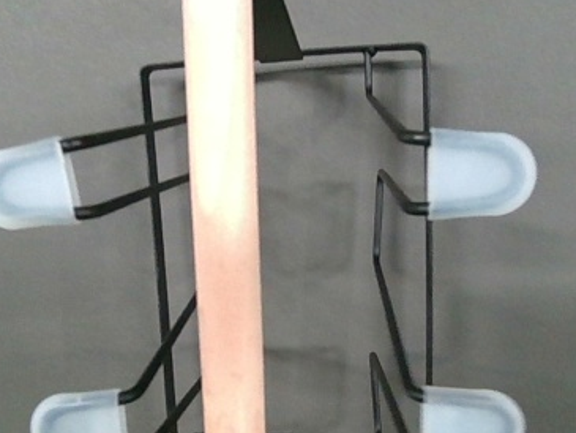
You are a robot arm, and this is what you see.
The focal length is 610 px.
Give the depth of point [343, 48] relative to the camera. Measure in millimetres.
300 mm.
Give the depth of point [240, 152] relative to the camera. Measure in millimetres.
135 mm.
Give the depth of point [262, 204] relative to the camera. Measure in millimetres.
319 mm.
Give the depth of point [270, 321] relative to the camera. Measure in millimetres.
327 mm.
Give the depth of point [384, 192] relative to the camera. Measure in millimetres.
312 mm.
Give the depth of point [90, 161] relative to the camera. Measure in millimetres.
323 mm.
